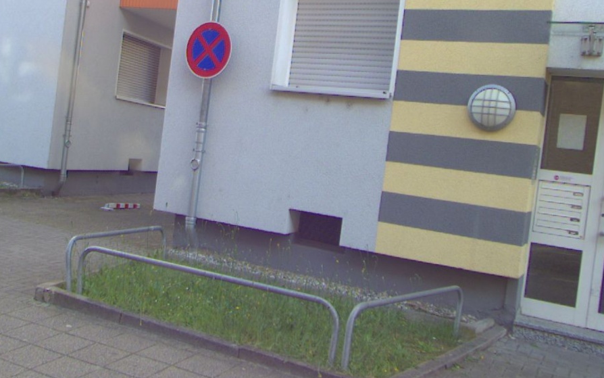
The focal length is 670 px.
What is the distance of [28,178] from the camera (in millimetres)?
11669

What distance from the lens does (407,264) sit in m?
6.54

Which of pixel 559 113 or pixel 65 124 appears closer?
pixel 559 113

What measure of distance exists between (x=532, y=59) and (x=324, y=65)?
2017mm

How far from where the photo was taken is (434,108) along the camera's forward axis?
633 centimetres

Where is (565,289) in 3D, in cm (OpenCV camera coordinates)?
(229, 84, 633)

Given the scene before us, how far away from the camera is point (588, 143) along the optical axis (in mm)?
6256

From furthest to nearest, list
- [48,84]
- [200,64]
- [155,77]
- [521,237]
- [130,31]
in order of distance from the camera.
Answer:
[155,77] > [130,31] > [48,84] > [200,64] > [521,237]

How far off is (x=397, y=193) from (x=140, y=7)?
8.10 meters

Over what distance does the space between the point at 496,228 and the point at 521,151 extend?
677mm

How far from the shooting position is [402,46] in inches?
252

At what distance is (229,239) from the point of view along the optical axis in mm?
7242

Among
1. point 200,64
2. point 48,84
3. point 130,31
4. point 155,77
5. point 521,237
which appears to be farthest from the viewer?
point 155,77

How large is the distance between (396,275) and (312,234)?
0.99 meters

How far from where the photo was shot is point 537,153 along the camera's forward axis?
19.7ft

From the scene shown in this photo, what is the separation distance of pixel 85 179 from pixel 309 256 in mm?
7315

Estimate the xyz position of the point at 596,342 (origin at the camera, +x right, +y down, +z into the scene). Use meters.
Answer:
(2.37, 1.20, 5.89)

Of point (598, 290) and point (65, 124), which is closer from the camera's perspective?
point (598, 290)

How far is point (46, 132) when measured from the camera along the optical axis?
37.3 ft

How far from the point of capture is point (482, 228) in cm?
613

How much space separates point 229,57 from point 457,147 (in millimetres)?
2431

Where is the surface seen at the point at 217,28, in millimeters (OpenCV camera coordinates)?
(-906, -1640, 6950)

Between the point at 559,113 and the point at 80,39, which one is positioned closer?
the point at 559,113
